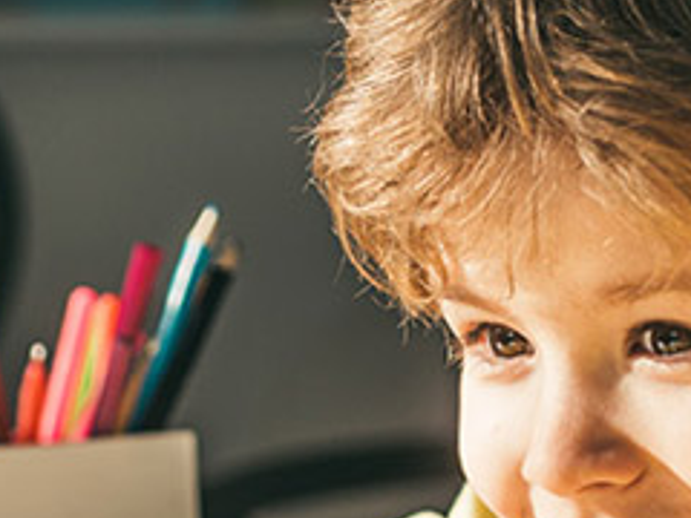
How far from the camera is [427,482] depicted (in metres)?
2.50

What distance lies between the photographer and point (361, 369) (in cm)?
266

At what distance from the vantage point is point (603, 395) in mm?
546

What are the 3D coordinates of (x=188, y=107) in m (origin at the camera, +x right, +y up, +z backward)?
(-0.17, 0.17, -2.55)

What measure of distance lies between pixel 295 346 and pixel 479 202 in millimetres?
2079

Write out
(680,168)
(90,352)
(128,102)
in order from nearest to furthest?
(680,168)
(90,352)
(128,102)

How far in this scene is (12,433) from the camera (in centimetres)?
77

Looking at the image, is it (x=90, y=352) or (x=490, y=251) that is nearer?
(x=490, y=251)

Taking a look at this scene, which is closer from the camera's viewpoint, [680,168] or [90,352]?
[680,168]

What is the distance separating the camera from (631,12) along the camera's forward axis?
21.2 inches

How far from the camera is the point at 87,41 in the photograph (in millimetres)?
2440

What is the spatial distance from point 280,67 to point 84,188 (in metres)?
0.27

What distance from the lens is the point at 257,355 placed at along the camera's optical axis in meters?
2.61

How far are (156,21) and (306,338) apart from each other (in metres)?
0.42

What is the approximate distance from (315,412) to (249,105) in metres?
0.36

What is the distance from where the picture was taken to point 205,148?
8.42 ft

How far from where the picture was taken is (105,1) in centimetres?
248

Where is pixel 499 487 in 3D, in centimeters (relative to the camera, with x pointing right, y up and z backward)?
(4, -6, -58)

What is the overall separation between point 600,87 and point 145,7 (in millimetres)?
1999

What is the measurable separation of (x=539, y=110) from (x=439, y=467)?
3.84ft

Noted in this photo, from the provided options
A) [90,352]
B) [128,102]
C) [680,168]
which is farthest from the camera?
[128,102]

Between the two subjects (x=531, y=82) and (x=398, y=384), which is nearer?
(x=531, y=82)

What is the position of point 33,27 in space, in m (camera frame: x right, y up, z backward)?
(-0.32, 0.24, -2.39)
